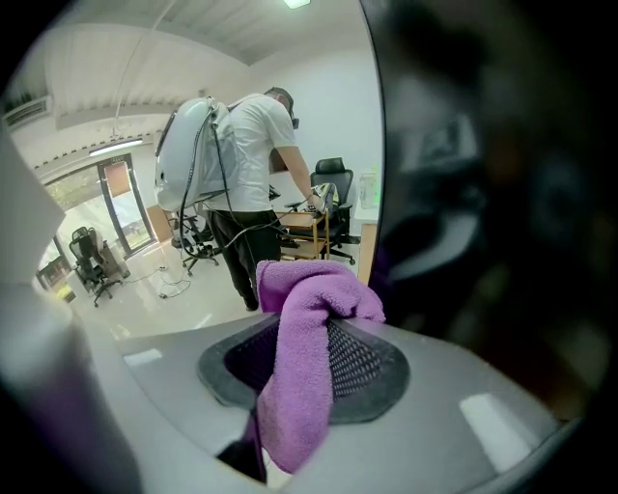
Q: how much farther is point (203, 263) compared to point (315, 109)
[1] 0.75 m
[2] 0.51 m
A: [2] 0.51 m
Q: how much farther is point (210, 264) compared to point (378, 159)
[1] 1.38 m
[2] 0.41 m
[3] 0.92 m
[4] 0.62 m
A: [2] 0.41 m
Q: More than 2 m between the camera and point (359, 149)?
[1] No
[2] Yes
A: [1] No
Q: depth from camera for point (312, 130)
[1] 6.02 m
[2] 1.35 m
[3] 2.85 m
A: [2] 1.35 m
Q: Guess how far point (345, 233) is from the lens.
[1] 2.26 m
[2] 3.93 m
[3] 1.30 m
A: [3] 1.30 m
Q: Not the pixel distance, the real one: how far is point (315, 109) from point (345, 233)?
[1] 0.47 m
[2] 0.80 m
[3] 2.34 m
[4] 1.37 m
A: [4] 1.37 m
